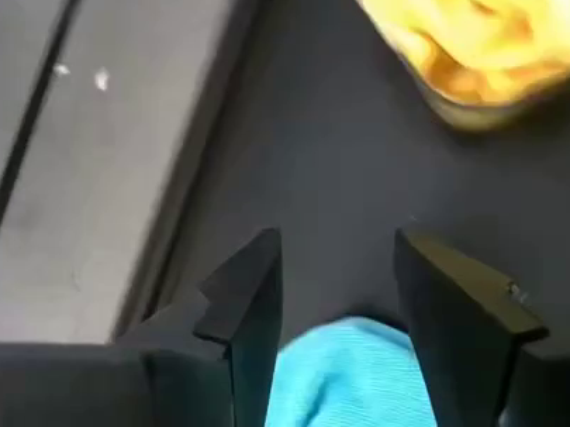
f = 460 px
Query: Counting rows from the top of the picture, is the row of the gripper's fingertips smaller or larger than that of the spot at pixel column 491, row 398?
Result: Smaller.
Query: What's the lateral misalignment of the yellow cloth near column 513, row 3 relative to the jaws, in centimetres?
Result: Right: 7.9 centimetres.
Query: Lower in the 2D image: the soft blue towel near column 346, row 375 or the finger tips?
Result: The soft blue towel near column 346, row 375.
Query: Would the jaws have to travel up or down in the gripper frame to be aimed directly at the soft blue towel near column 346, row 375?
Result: Down.
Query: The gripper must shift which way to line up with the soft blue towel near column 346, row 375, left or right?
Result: Right.
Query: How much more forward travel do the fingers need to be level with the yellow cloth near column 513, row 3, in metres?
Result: Approximately 0.107 metres.
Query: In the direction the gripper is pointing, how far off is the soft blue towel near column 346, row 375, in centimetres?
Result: Approximately 11.5 centimetres.
